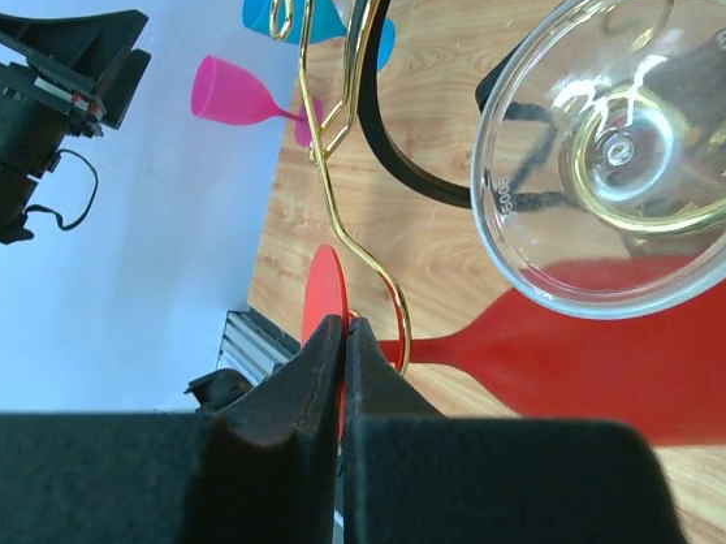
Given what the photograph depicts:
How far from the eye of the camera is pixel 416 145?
565mm

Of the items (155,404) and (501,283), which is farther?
(155,404)

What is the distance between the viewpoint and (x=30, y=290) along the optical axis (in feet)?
2.381

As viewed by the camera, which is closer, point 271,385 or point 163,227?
point 271,385

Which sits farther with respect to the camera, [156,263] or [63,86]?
[156,263]

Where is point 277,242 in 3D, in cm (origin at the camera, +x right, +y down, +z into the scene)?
(-13.4, -4.6, 80.1)

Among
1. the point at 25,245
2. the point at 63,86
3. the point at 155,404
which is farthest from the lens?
the point at 155,404

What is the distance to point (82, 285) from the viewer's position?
2.510 feet

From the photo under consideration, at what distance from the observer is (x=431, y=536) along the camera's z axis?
0.030 meters

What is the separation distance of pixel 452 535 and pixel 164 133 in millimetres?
843

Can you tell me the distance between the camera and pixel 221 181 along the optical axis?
2.788ft

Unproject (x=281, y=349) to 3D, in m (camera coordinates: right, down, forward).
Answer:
(-0.121, 0.116, 0.761)

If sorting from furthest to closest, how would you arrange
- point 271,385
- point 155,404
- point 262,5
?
point 155,404 → point 262,5 → point 271,385

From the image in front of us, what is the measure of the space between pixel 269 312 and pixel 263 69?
40.8 centimetres

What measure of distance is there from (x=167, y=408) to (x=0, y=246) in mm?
370

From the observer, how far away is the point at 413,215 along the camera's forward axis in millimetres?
559

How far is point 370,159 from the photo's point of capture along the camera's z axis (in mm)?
632

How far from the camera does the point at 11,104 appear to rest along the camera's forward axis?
1.310 ft

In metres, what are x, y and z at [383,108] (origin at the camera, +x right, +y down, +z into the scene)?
(0.025, -0.203, 0.624)

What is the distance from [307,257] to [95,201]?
0.328 metres

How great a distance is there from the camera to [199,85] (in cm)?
69.7

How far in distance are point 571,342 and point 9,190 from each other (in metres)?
0.437

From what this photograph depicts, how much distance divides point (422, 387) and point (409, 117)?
0.302m
